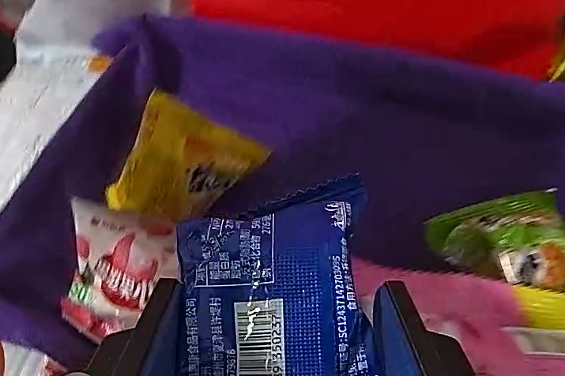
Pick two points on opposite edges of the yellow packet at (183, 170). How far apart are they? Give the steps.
True size ~ 4.9 cm
Edge pixels: (159, 215), (211, 122)
Apparent size = sqrt((211 - 159)**2 + (215 - 122)**2) = 107 px
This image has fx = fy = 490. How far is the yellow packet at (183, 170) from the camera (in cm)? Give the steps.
Depth = focal length * true size / apparent size = 490 * 4.9 / 107 = 22.4 cm
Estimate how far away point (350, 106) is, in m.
0.274
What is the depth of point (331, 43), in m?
0.266
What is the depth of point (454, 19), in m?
0.236
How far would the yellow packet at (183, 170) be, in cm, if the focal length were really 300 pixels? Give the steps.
Depth = focal length * true size / apparent size = 300 * 4.9 / 107 = 13.7 cm
